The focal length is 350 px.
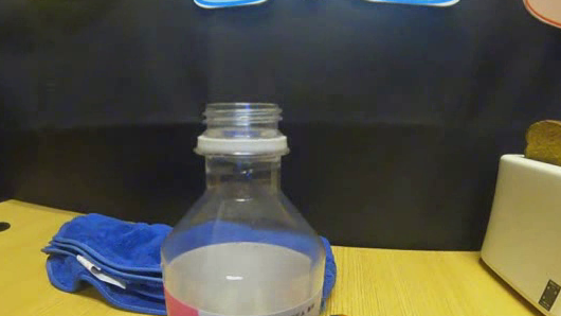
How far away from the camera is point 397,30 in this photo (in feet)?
1.164

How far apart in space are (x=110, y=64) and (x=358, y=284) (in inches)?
17.76

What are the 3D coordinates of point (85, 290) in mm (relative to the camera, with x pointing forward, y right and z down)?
(267, -188, 144)

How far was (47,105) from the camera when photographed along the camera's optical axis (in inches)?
18.21

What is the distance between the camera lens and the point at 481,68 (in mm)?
344

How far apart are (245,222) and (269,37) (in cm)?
33.6

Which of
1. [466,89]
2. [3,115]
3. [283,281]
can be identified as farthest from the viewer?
[3,115]

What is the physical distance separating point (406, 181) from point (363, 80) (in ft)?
0.464

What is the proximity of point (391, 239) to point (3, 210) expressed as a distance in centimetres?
69.6

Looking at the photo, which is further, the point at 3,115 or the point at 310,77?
the point at 3,115

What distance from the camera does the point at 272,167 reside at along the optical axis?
10.9cm

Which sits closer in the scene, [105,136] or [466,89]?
[466,89]

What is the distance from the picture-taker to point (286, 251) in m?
0.099

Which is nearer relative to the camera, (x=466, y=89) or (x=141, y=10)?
(x=466, y=89)

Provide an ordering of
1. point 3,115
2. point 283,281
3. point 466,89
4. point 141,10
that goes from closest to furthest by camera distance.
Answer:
point 283,281, point 466,89, point 141,10, point 3,115

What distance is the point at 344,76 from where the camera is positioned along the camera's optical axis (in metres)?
0.374

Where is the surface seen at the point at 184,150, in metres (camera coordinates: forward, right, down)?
(0.427, -0.123, -0.013)

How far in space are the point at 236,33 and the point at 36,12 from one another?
15.62 inches

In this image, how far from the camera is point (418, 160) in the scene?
0.374 metres

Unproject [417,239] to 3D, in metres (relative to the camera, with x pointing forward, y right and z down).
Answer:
(0.391, 0.174, 0.111)

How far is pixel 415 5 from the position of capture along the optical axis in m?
0.346

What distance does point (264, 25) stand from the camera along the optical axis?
38.1 cm
